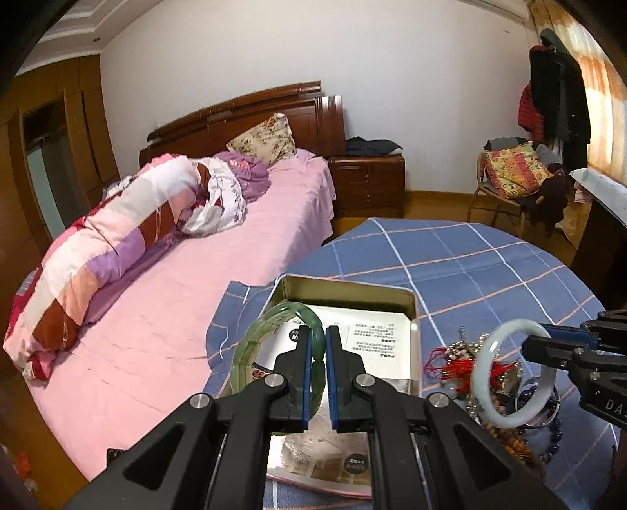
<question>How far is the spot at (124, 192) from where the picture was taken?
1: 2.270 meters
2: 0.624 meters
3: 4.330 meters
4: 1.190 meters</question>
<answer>2</answer>
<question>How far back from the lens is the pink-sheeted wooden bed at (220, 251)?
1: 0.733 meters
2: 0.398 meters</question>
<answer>1</answer>
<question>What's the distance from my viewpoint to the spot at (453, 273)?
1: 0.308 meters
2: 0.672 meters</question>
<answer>1</answer>
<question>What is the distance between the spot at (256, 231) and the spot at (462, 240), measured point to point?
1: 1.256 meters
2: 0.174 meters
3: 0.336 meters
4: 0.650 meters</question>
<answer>4</answer>
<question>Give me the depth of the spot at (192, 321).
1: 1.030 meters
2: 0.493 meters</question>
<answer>2</answer>
